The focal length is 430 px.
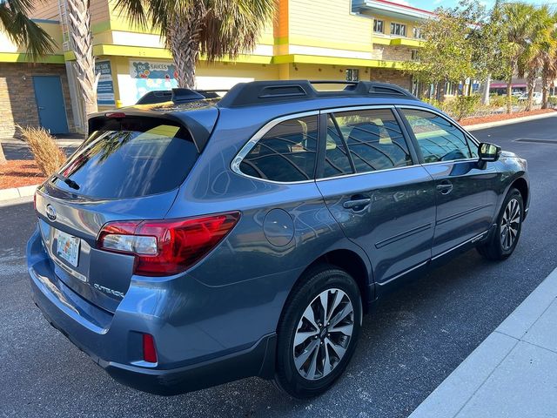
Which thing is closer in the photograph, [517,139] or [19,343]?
[19,343]

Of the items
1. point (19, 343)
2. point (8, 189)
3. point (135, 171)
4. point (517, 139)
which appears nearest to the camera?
point (135, 171)

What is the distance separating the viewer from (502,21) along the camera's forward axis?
2120cm

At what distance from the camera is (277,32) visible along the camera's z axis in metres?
20.9

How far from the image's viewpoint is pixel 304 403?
2555mm

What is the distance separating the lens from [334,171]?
105 inches

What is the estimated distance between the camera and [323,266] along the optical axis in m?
2.51

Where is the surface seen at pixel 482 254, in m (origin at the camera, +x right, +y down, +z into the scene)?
(2.15, 0.48, 4.54)

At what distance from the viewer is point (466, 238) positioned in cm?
380

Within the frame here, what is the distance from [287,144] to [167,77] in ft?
52.8

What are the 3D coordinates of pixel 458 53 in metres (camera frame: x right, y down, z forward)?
(7.89, -6.82, 18.95)

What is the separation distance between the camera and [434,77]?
2003 cm

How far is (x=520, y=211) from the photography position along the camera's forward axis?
4629 millimetres

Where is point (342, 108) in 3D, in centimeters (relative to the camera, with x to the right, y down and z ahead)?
(42, -67, 286)

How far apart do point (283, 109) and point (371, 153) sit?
2.67 ft

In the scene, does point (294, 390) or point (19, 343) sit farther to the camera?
point (19, 343)

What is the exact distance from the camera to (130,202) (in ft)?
6.79

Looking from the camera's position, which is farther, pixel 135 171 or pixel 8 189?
pixel 8 189

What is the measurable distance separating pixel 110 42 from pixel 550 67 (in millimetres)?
31303

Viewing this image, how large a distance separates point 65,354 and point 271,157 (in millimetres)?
2085

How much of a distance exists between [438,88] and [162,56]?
73.0 feet

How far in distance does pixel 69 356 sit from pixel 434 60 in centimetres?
2021

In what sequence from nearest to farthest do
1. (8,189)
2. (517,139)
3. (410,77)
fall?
(8,189) → (517,139) → (410,77)
